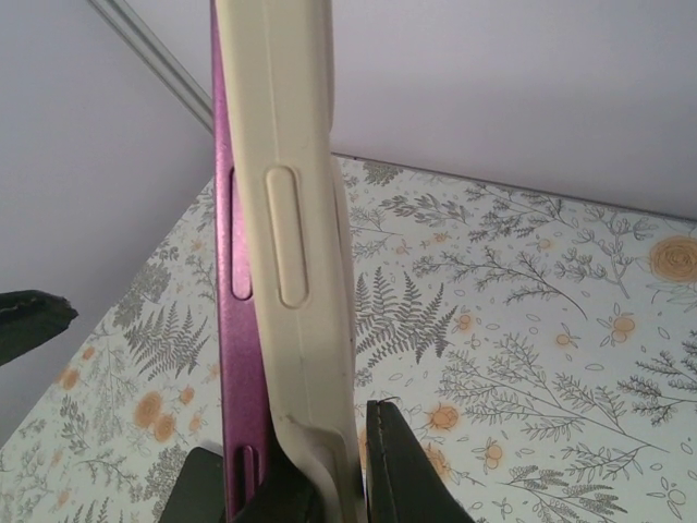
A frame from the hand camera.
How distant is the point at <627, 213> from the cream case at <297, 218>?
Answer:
400 millimeters
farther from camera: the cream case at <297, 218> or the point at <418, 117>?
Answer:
the point at <418, 117>
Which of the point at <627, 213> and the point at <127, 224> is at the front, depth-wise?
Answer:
the point at <627, 213>
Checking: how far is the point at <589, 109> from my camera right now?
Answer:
325 millimeters
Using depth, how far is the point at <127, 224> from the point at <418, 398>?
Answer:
532 millimeters
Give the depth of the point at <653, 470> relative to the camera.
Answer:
285 millimeters
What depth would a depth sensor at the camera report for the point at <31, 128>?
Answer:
579 millimeters
